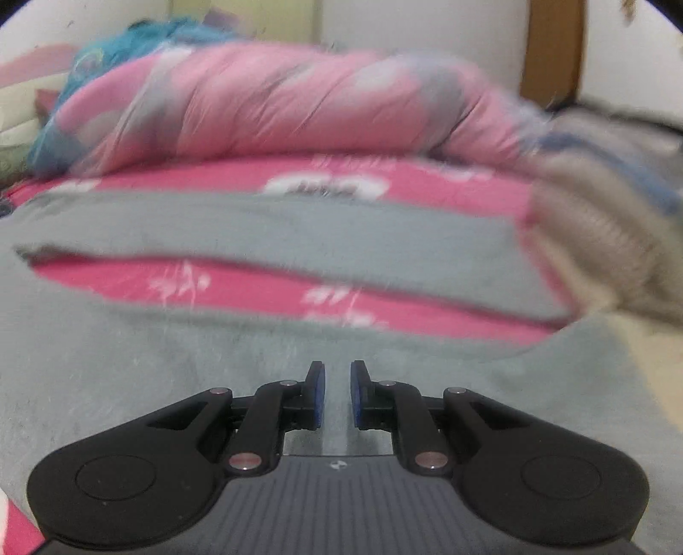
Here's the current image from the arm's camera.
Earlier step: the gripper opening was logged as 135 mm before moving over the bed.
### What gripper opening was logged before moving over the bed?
135 mm

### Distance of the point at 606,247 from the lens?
It's about 0.231m away.

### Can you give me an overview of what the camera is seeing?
The camera looks across a bed with a pink and white patterned sheet, where grey fabric is spread out in front of a black gripper. A bunched-up pink and blue cover lies across the far side of the bed. More folded or piled cloth sits on the right, with a pale wall behind.

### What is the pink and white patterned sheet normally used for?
It is used to cover a mattress so that someone can sleep on it.

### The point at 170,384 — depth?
That's 0.184m.

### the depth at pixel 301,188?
Around 0.469m.

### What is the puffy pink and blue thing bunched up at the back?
A blanket or comforter

